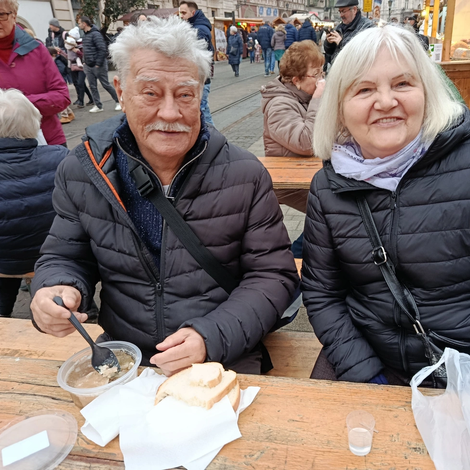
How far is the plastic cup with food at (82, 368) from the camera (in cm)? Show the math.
Endpoints: (63, 389), (138, 347)
True size ≈ 13.2 cm
Size in pixels = √((138 − 63)² + (389 − 347)²) = 86 px
Focal length ≈ 430 px
Distance from the camera = focal length × true size ÷ size in pixels = 430 × 13.2 ÷ 86 = 66.0 cm
